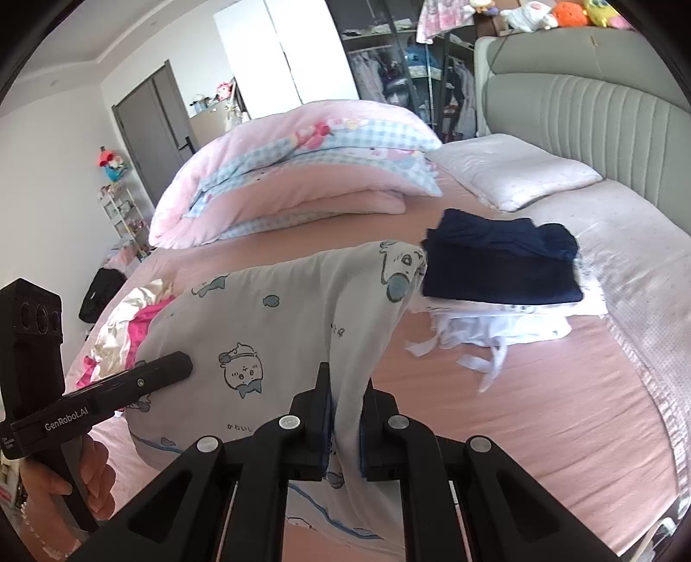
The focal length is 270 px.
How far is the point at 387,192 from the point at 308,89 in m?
1.48

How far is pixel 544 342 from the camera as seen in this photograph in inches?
11.29

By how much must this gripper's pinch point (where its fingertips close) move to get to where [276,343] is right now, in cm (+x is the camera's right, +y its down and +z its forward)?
(-3.8, -1.4, 1.2)

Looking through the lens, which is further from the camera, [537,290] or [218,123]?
[218,123]

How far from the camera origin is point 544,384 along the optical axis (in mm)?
249

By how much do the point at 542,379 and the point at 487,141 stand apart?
1.04 m

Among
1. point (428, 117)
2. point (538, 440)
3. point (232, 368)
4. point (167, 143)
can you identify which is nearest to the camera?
point (232, 368)

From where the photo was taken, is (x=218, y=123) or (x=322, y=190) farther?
(x=218, y=123)

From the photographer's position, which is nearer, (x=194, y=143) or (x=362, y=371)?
(x=362, y=371)

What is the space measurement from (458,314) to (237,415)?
0.26 metres

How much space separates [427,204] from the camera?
0.67 meters

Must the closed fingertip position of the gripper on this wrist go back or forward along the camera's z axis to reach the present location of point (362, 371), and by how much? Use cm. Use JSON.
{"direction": "back", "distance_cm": 3.5}

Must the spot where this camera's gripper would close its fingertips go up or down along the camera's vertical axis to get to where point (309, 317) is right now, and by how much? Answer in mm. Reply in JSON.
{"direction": "up", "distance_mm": 28}

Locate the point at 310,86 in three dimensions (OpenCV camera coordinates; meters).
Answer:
(-0.237, -1.513, 1.418)

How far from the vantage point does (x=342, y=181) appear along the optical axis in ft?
2.04

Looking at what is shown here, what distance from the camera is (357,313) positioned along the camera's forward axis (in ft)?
0.35

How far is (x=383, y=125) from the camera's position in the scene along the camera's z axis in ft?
1.91

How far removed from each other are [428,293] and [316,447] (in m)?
0.25

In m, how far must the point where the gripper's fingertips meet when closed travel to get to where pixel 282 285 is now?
0.06

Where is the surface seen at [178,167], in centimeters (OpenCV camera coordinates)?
(-175.0, -140.4, 215.1)

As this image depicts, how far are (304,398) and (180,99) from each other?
301.0 centimetres

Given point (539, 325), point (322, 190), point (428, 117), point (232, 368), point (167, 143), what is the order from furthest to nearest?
point (167, 143) > point (428, 117) > point (322, 190) > point (539, 325) > point (232, 368)

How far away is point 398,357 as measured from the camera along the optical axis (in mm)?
354

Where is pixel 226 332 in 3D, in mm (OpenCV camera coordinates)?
(-72, 19, 152)

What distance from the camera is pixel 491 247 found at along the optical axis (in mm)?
279

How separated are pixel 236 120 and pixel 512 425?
87.37 inches

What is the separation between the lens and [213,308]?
0.530 feet
